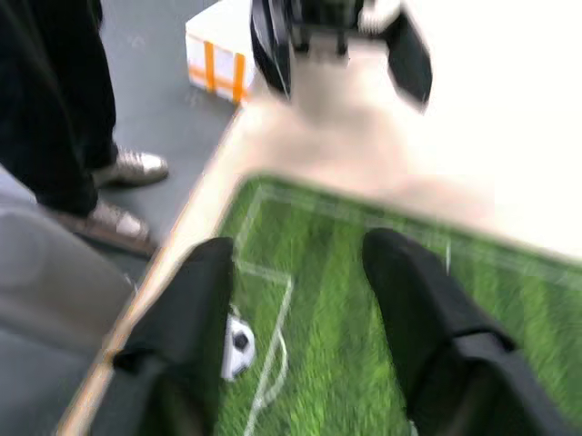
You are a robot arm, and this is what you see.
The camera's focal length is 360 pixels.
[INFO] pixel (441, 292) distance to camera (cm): 6.6
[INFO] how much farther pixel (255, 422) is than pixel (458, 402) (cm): 7.5
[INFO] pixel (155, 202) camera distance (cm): 89.9
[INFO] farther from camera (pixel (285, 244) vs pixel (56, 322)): pixel (56, 322)
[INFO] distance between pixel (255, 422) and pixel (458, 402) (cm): 9.7
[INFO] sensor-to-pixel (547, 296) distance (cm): 17.7
